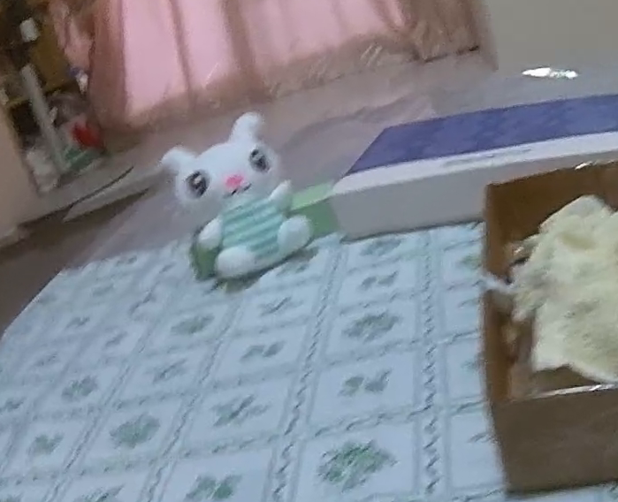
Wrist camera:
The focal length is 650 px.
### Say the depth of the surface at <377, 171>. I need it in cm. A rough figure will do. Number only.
76

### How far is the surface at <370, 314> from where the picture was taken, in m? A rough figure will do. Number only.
0.58

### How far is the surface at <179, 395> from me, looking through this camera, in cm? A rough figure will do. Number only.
55

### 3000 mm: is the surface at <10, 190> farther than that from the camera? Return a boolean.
false

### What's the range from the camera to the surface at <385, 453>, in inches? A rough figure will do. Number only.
16

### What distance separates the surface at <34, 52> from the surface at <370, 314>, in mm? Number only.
1646

